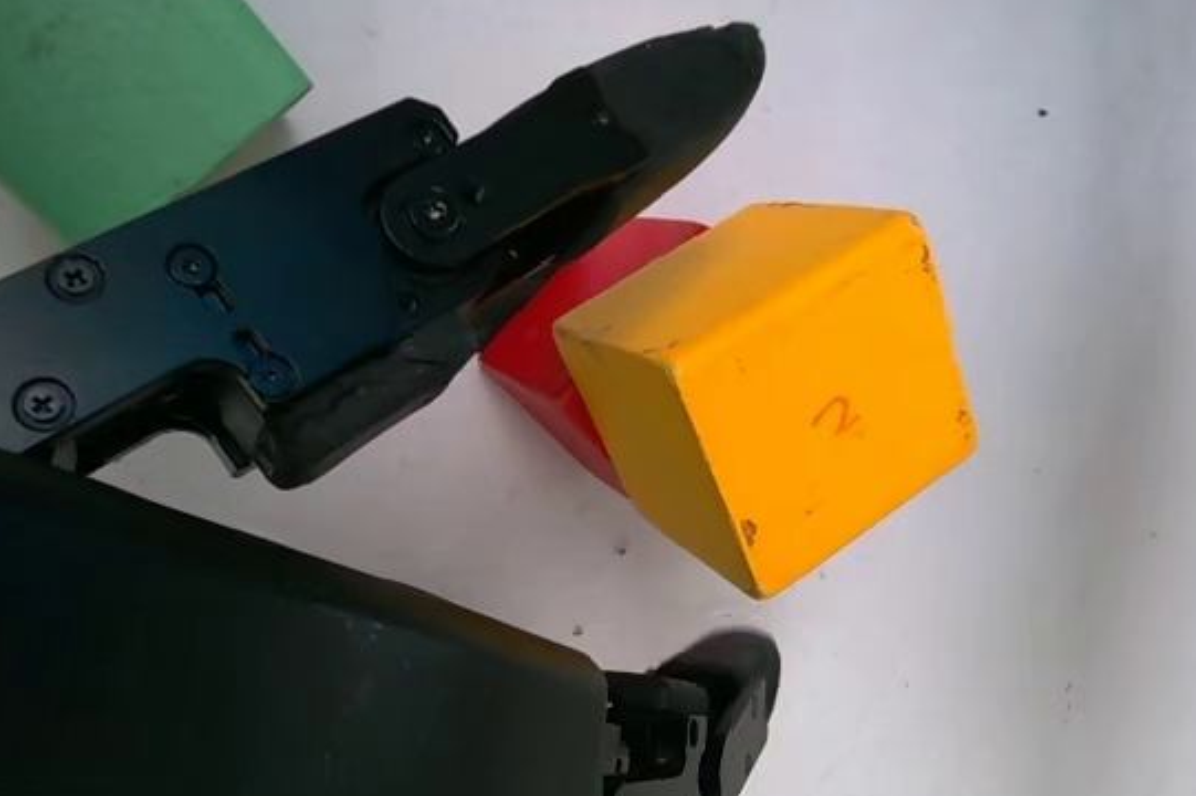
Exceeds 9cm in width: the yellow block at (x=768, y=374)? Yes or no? No.
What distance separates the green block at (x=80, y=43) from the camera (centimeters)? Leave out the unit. 12.9
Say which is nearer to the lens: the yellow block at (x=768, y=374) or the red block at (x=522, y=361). yellow block
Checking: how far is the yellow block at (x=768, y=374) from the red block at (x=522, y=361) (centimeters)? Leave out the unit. 7.7
